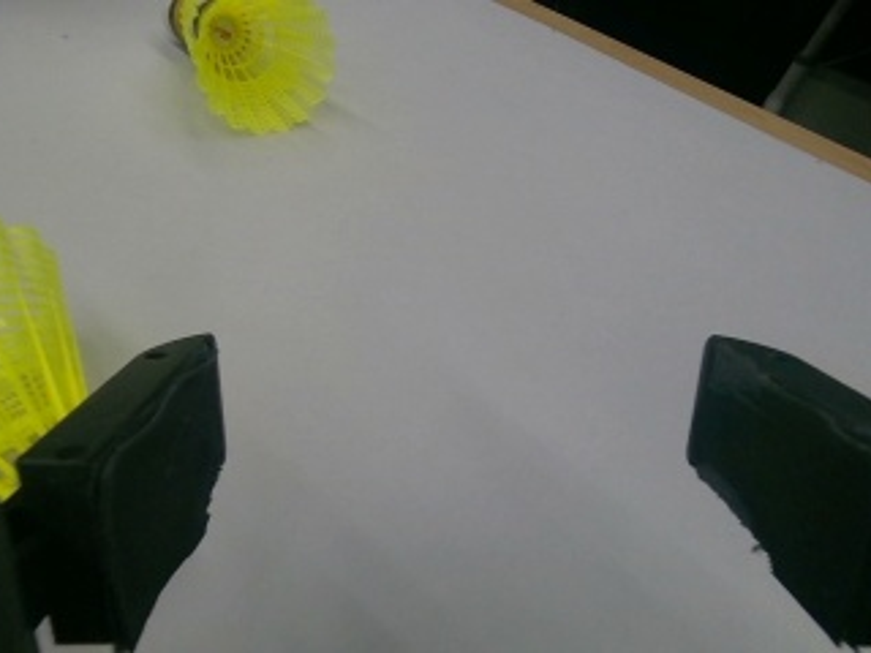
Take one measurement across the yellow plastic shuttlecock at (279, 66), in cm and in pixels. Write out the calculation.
Physical size ≈ 6.2 cm
Endpoints: (197, 66), (333, 66)
Size in pixels = 333 - 197 = 136 px
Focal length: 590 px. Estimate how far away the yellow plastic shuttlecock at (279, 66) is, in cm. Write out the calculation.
Distance = focal length · physical size / size in pixels = 590 · 6.2 / 136 = 26.9 cm
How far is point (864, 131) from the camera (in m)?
1.409
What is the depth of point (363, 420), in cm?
17.9
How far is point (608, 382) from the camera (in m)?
0.207
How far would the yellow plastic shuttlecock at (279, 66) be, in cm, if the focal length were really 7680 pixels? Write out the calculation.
Distance = focal length · physical size / size in pixels = 7680 · 6.2 / 136 = 350.1 cm
